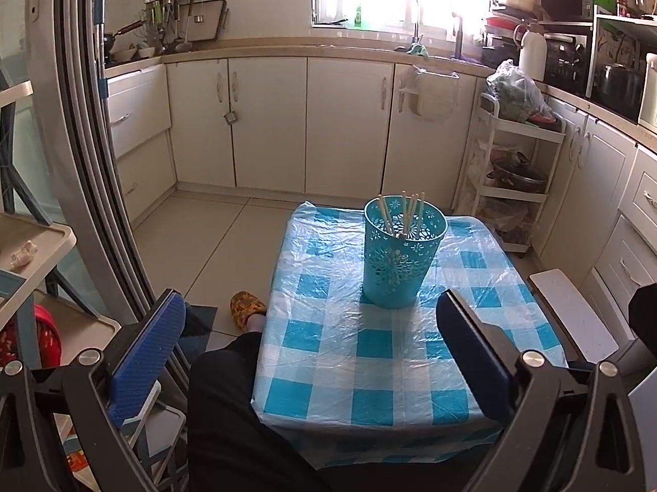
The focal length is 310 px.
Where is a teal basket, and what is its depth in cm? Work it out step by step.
Position in the image: (396, 264)
Opposite edges: (364, 253), (435, 254)
Apparent span = sqrt((435 - 364)^2 + (254 - 253)^2) = 71 px
True span: about 11.0 cm
Distance = focal length * true span / apparent span = 310 * 11.0 / 71 = 48.0 cm
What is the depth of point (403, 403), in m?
0.340
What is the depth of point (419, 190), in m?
1.429
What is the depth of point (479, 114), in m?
1.110
